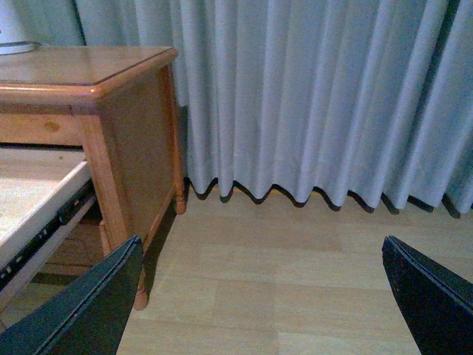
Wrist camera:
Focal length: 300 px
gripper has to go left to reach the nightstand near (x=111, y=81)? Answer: yes
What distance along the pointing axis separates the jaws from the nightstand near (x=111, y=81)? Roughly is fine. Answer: Roughly 37 centimetres ahead of the tips.
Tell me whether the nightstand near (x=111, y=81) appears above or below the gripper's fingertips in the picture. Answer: In the picture, the nightstand near (x=111, y=81) is above the gripper's fingertips.
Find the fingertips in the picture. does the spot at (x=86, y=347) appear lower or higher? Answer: In the picture, the spot at (x=86, y=347) appears lower than the fingertips.
